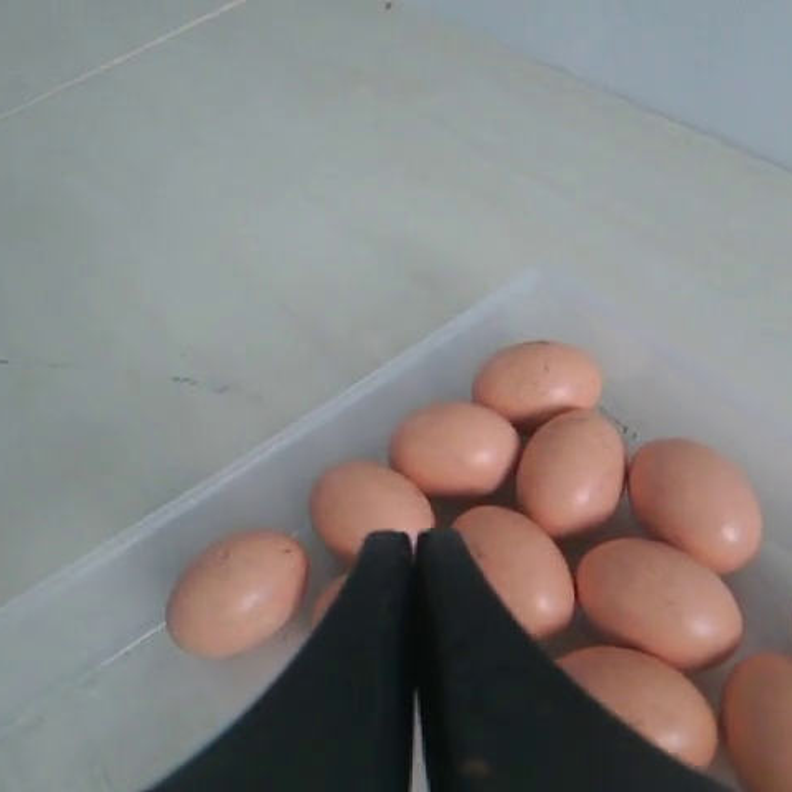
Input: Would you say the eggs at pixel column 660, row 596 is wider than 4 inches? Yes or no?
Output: No
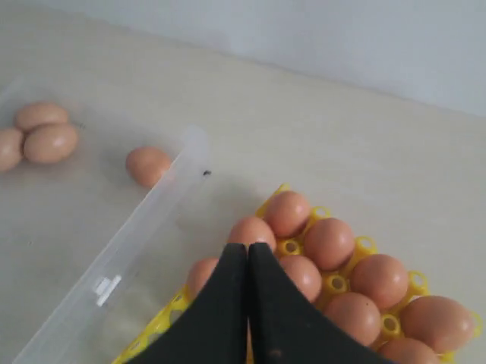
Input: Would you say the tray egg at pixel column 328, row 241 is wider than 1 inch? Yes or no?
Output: Yes
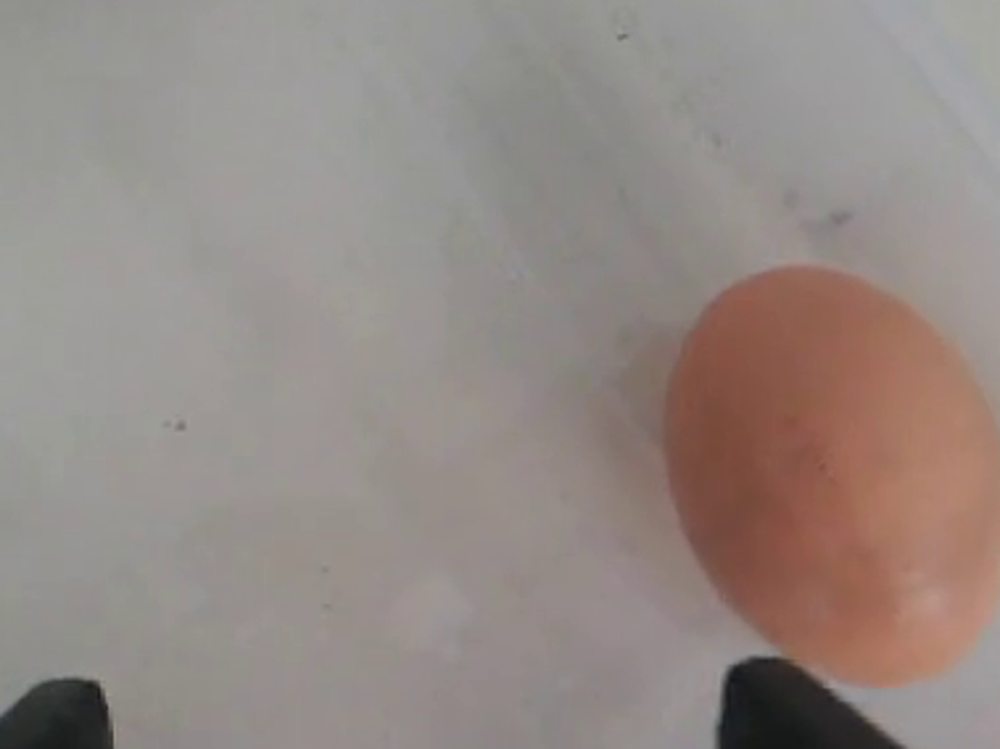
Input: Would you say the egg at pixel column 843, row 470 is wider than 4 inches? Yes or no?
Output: No
